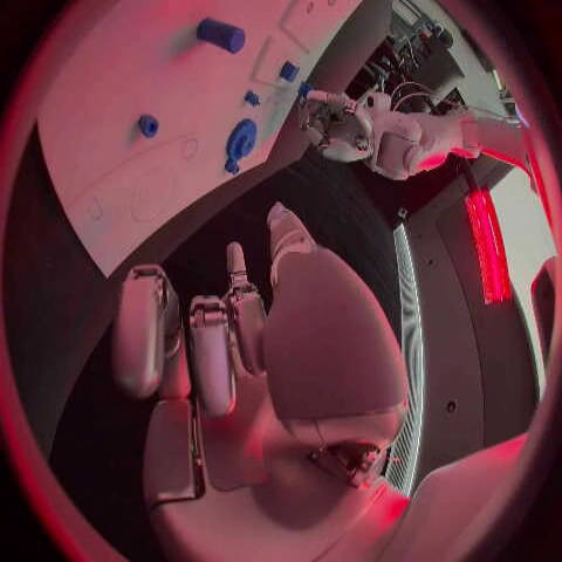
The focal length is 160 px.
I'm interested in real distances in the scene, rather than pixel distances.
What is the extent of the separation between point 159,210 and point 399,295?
2.04 m

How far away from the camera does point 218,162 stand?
0.21 m

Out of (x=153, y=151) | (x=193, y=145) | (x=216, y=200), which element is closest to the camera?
(x=153, y=151)

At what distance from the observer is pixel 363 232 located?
1.49 meters

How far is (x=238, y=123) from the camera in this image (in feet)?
0.61

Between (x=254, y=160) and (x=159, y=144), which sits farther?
(x=254, y=160)

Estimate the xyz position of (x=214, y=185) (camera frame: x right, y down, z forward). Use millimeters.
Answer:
(-113, -138, 254)

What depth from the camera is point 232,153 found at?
211mm

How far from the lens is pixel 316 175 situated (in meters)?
1.39

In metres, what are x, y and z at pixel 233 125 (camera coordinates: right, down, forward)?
(-0.062, -0.179, 0.181)

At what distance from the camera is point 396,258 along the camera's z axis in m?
1.83

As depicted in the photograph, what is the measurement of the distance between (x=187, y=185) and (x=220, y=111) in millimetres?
93

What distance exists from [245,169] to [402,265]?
86.53 inches

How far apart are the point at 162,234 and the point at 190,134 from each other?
141 millimetres

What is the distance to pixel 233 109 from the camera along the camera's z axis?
0.512 ft

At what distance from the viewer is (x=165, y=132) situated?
0.10m

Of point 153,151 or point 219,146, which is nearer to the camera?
point 153,151

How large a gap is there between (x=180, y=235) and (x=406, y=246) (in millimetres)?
2592

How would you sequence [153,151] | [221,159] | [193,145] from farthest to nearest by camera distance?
1. [221,159]
2. [193,145]
3. [153,151]

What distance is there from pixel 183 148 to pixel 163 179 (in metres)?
0.04

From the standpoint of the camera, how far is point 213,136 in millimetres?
165

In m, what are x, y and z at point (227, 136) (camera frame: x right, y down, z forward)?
(-0.072, -0.170, 0.188)

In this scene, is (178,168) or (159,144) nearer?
(159,144)
